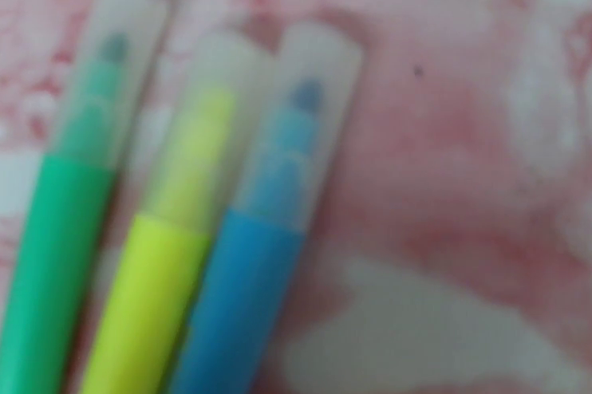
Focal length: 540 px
Prompt: If a line-scan sensor read this frame column by column starting from the right edge, which would it capture first, the green pen at pixel (126,21) or the blue pen at pixel (261,236)?
Response: the blue pen

Prompt: If the image were rotated 180 degrees, which side of the blue pen at pixel (261,236) would the green pen at pixel (126,21) be on, left or right?
Response: right

Prompt: To place a cup beside the translucent cylindrical cap at pixel (317,61) on the side away from the yellow pen at pixel (155,285), should it go left or right of the translucent cylindrical cap at pixel (317,61) in the image?
Response: right

Prompt: If a horizontal line sweeps up the photo from its bottom edge, which would it touch first, the yellow pen at pixel (155,285) or the translucent cylindrical cap at pixel (317,61)?
Response: the yellow pen

Prompt: Placing cropped thumbnails of the yellow pen at pixel (155,285) and the translucent cylindrical cap at pixel (317,61) side by side in their original left-to-right order, which would be at the right end, the translucent cylindrical cap at pixel (317,61) or the yellow pen at pixel (155,285)?
Response: the translucent cylindrical cap

